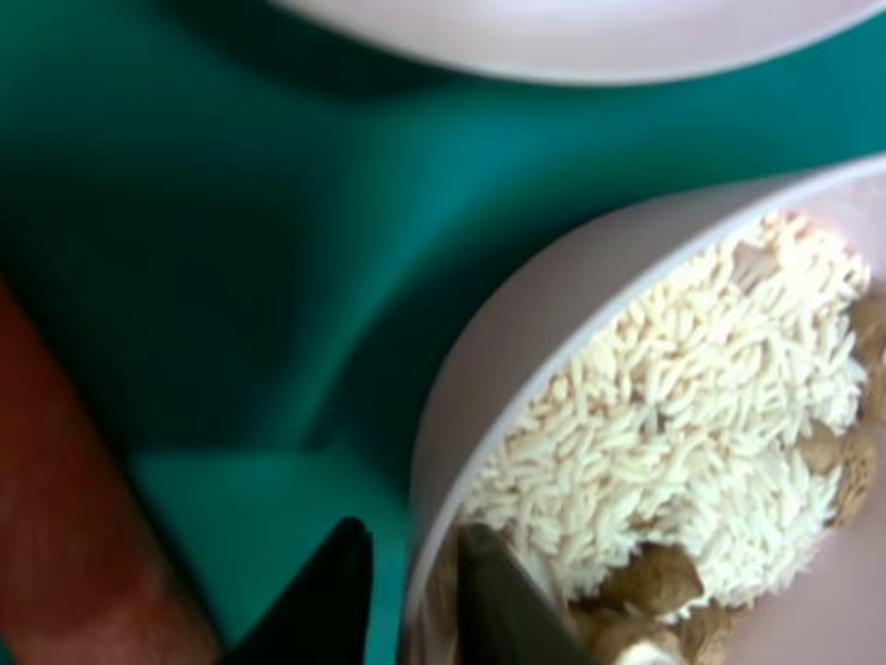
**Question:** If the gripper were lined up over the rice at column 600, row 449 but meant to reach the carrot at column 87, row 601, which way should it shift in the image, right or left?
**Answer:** Left

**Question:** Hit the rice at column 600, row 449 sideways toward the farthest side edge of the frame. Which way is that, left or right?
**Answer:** Left

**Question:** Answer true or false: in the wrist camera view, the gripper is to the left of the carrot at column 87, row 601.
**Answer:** False

